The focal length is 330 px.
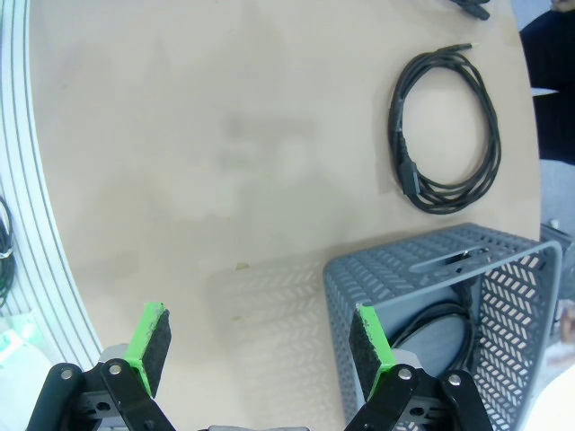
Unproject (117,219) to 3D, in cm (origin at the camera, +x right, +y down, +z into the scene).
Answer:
(-16.0, -0.6, 29.5)

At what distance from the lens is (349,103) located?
295 millimetres

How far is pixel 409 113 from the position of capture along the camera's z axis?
0.290 m

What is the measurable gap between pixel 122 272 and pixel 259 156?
0.182 meters

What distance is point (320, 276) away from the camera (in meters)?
0.330

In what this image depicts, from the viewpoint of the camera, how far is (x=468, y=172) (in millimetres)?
293

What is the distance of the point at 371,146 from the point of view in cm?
30.1

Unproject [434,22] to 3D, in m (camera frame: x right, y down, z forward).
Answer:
(0.160, -0.210, 0.267)

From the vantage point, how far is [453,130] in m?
0.287

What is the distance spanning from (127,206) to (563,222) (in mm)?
1581

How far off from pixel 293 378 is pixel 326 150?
0.259m

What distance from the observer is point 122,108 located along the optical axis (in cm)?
27.1

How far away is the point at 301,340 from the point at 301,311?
0.121ft

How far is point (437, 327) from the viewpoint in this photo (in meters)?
0.331

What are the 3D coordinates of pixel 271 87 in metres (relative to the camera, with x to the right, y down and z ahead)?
(-0.008, -0.135, 0.301)

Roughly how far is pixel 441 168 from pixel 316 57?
164 millimetres

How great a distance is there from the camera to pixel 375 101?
292 mm

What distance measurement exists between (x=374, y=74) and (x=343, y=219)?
0.147 metres
